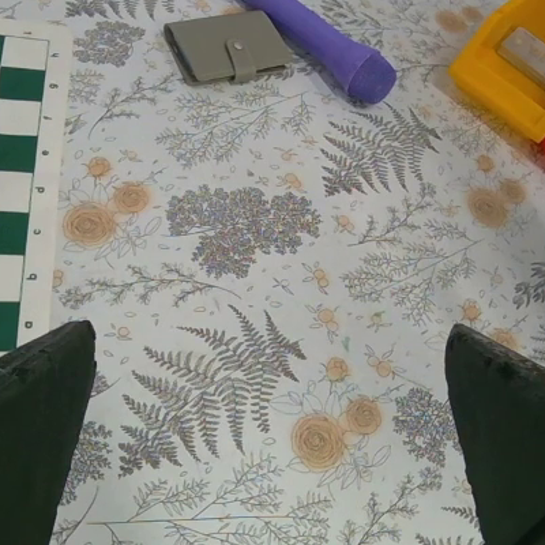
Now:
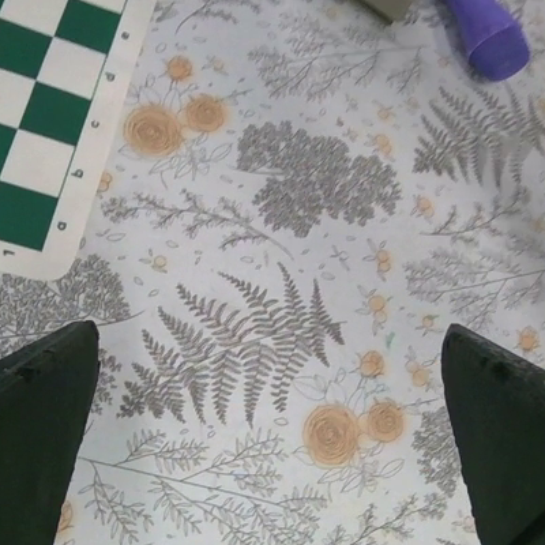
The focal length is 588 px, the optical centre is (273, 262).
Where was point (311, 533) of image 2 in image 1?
[324, 534]
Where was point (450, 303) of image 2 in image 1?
[391, 297]
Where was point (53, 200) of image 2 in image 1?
[16, 305]
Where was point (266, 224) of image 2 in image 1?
[208, 275]
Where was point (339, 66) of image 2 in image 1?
[237, 127]
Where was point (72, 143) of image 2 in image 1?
[21, 253]
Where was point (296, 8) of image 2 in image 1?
[186, 92]
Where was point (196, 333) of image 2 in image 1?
[172, 384]
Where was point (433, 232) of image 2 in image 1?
[359, 241]
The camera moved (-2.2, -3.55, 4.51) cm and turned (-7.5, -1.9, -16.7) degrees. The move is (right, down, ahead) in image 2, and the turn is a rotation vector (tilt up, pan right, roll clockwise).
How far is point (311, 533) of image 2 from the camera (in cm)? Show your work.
In image 1: (324, 534)
Lens distortion: small
Without the rotation = (324, 534) rotated by (7.5, 1.9, 16.7) degrees = (275, 452)
Disparity in y = 452 - 533 = -81 px
Pixels from centre = 452 - 262 = 190 px
Depth = (focal length · move down - pixels from centre · move ahead) / disparity = (588 · (-3.55) - 190 · 4.51) / (-81) = (-2087.4 - 856.9) / (-81) = -2944.3 / (-81) = 36.3 cm
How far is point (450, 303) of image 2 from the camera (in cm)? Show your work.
In image 1: (391, 297)
Lens distortion: small
Without the rotation = (391, 297) rotated by (7.5, 1.9, 16.7) degrees = (407, 256)
Disparity in y = 256 - 303 = -47 px
Pixels from centre = 256 - 262 = -6 px
Depth = (focal length · move down - pixels from centre · move ahead) / disparity = (588 · (-3.55) - (-6) · 4.51) / (-47) = (-2087.4 - (-27.06)) / (-47) = -2060.34 / (-47) = 43.8 cm
